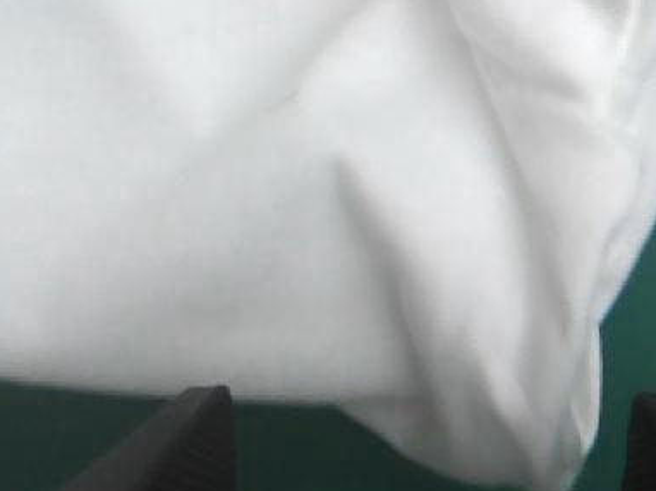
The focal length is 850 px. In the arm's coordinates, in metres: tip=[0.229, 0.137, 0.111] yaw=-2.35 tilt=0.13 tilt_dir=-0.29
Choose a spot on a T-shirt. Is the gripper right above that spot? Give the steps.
T-shirt: pixel (543, 440)
Spot straight below the gripper: (437, 386)
Gap right in the picture: about 0.018 m
Gap up in the picture: about -0.009 m
Picture right, in the arm's axes = (cos(yaw), sin(yaw)) = (cos(-2.35), sin(-2.35)) = (-0.703, -0.711)
Picture up, in the arm's axes = (-sin(yaw), cos(yaw)) = (0.711, -0.703)
Move = gap right * picture right + gap up * picture up = 0.018 * (-0.703, -0.711) + (-0.009) * (0.711, -0.703) = (-0.019, -0.006) m
Target = tip + move = (0.229, 0.137) + (-0.019, -0.006) = (0.210, 0.131) m
Distance to move = sqrt((-0.019)^2 + (-0.006)^2) = 0.01992 m
Lined up (within 0.02 m)? 0.01992 < 0.02, so yes
